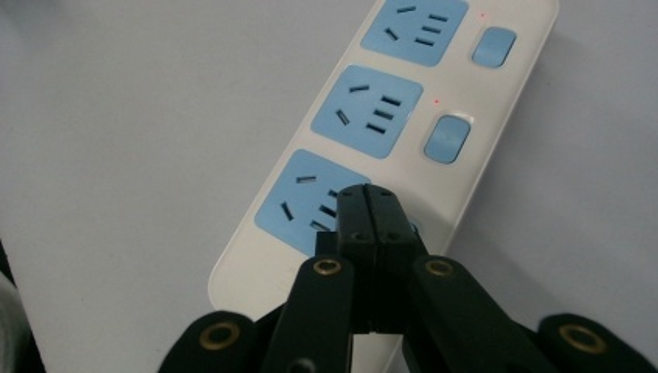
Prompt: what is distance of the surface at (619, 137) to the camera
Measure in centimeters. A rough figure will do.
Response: 13

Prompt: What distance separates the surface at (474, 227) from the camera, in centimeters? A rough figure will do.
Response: 14

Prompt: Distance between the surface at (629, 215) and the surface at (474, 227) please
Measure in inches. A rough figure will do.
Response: 2

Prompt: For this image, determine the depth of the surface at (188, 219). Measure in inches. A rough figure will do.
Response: 7

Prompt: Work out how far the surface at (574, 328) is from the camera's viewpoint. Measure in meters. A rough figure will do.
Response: 0.06

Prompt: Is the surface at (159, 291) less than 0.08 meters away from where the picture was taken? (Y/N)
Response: N

